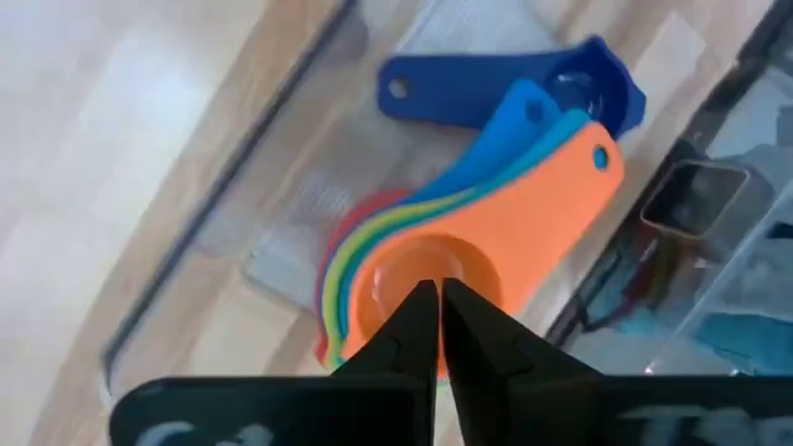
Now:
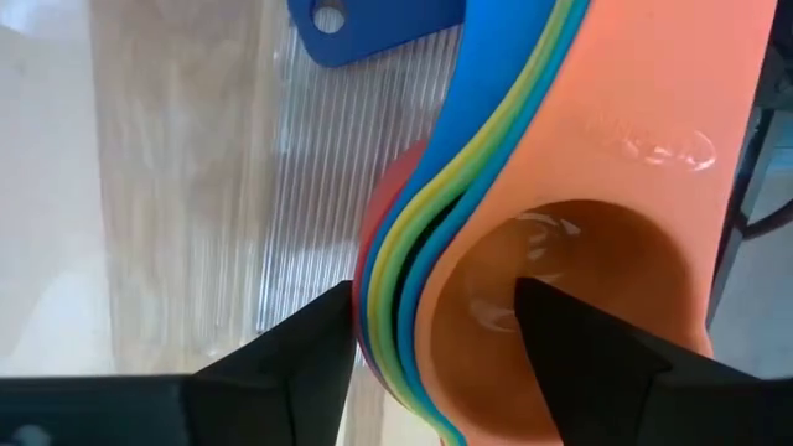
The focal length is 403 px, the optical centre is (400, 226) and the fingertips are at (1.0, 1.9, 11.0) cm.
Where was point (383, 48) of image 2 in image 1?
[422, 120]
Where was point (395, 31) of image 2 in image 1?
[436, 114]
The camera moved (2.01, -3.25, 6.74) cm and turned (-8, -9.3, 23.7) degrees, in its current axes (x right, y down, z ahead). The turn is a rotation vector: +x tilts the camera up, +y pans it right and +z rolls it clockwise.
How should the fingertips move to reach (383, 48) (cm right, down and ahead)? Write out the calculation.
Match in image 1: (422, 120)
Lens distortion: small
With the camera's turn undone = (422, 120) rotated by (8, 9.3, -23.7) degrees = (430, 43)
Shift in x = 430 − 383 = 47 px
Pixels from centre = 430 − 400 = 30 px
Depth = (focal length × move right − pixels from centre × move ahead) ÷ shift = (403 × 2.01 − 30 × 6.74) ÷ 47 = (810.03 − 202.2) ÷ 47 = 607.83 ÷ 47 = 12.9 cm
Right of the camera = (x − centre x) × depth ÷ focal length = (383 − 400) × 12.9 ÷ 403 = -0.5 cm
Down from the camera = (y − centre y) × depth ÷ focal length = (48 − 226) × 12.9 ÷ 403 = -5.7 cm
From the fingertips = (right, down, depth) − fingertips = (-0.5, -5.7, 12.9) − (1.0, 1.9, 11.0) = (-1.5, -7.6, 1.9) cm
Between the fingers? no
